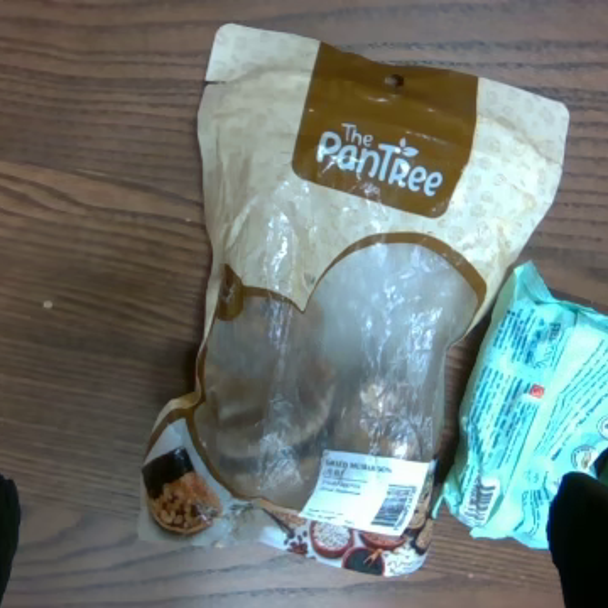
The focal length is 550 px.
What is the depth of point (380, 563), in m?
0.254
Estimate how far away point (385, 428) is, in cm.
23.1
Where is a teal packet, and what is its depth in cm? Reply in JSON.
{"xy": [571, 369], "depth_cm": 22.5}
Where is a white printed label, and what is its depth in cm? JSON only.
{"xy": [365, 495], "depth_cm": 23.0}
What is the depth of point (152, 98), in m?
0.237
